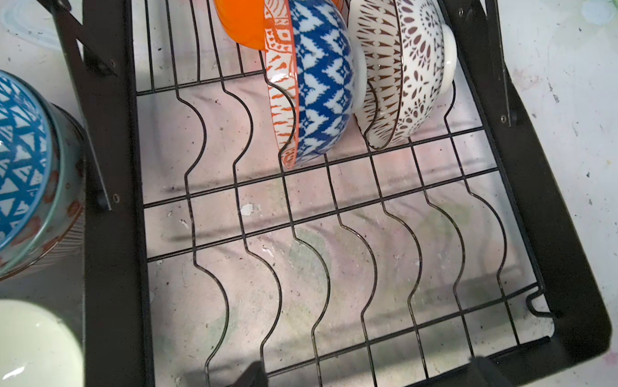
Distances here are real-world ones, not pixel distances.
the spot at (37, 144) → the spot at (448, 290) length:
11.9 inches.
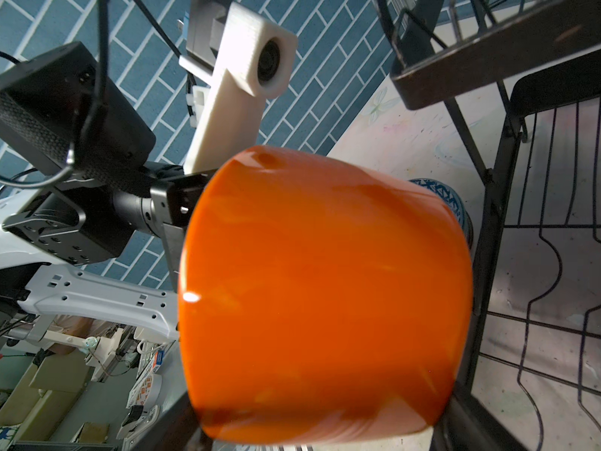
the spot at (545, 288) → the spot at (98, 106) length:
14.1 inches.
